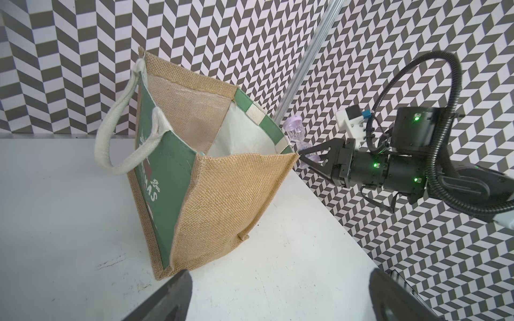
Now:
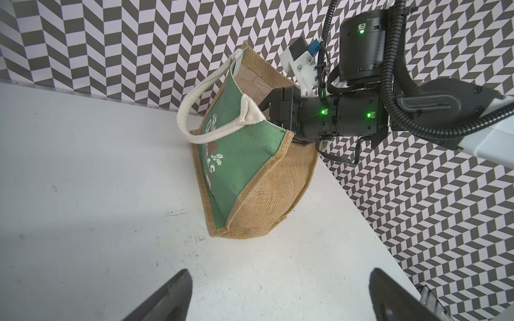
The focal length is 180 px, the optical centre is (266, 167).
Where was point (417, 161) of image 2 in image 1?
hidden
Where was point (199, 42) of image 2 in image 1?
[126, 58]
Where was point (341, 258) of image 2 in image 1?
[310, 264]
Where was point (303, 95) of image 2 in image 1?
moved
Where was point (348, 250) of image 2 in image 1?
[317, 254]
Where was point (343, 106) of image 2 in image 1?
moved
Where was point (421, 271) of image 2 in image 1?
[389, 257]
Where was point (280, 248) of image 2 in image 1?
[244, 271]
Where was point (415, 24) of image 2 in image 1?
[356, 23]
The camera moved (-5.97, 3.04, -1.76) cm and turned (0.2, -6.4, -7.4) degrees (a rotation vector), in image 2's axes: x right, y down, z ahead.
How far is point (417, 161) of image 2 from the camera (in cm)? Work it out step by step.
Match in image 1: hidden, so can't triangulate
Depth by eye ~ 58.0 cm
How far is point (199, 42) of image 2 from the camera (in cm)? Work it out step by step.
Match in image 1: (126, 58)
Lens distortion: small, but non-square pixels can throw off triangulation
Depth by eye ~ 40.9 cm
